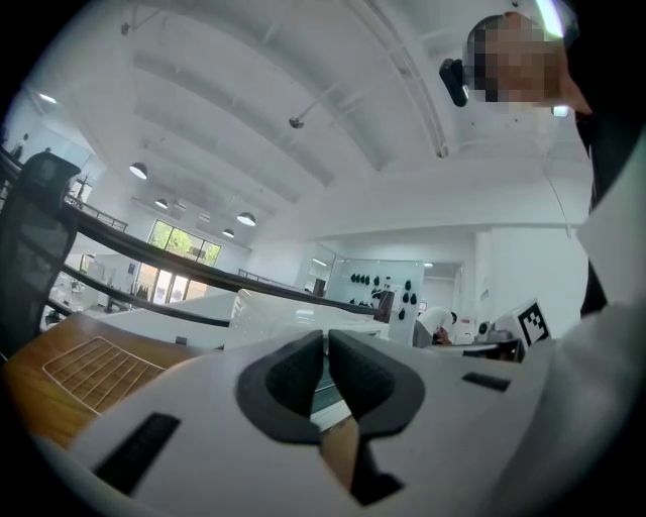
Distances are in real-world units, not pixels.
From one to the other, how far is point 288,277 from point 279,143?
3.139 meters

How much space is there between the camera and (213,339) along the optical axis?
166.4cm

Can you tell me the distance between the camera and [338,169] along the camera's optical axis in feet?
10.129

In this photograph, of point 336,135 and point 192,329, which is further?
point 336,135

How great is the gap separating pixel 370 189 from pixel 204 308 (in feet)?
10.735

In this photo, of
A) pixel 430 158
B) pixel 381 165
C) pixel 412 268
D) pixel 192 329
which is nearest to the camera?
pixel 192 329

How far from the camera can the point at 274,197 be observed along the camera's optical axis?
4.399 meters

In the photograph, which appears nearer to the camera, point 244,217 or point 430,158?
point 430,158

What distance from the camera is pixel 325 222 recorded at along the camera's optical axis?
3223 mm

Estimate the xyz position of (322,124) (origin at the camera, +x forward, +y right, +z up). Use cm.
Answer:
(212.9, -1.1, 225.1)

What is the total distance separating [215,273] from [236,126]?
354.0 cm

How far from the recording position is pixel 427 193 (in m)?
1.854

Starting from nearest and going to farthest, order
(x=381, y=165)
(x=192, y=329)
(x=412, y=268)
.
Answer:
(x=192, y=329), (x=381, y=165), (x=412, y=268)

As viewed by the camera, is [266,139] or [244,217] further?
[244,217]

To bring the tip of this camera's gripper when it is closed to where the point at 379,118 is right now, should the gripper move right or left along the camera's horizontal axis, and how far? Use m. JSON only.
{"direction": "right", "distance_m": 0.842}

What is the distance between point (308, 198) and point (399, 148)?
2.638 m

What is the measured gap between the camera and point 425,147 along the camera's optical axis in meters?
1.926

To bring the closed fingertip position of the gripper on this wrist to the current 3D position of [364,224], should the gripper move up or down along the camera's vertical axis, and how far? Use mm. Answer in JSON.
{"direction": "up", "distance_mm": 577}

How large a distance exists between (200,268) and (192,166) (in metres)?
5.134

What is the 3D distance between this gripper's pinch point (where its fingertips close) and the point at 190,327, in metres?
2.384

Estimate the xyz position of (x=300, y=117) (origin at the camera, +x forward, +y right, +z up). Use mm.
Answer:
(1521, -289, 1753)

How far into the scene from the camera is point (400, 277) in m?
3.578

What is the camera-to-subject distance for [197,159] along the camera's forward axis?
9.994 feet

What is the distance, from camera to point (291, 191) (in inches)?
166.49

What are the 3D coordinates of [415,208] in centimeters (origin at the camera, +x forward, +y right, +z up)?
(191.8, 130.9, 67.5)

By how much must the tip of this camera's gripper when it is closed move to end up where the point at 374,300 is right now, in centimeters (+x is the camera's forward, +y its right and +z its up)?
(367.8, 135.1, -111.5)

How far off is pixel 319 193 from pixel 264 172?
5.227 ft
